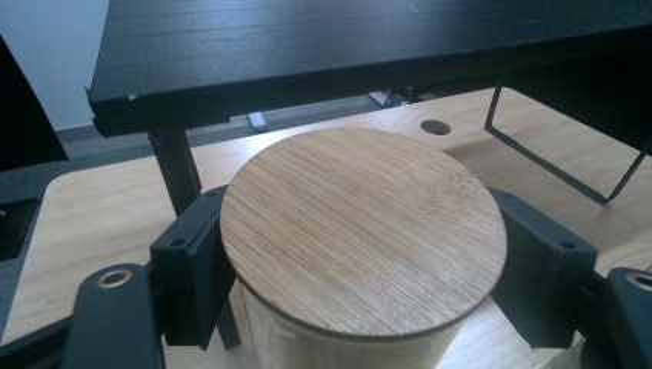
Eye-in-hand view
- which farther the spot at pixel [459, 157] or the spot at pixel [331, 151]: the spot at pixel [459, 157]
